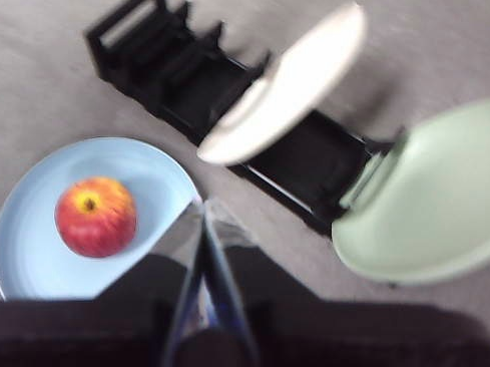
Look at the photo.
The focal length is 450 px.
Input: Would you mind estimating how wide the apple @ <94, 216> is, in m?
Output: 0.068 m
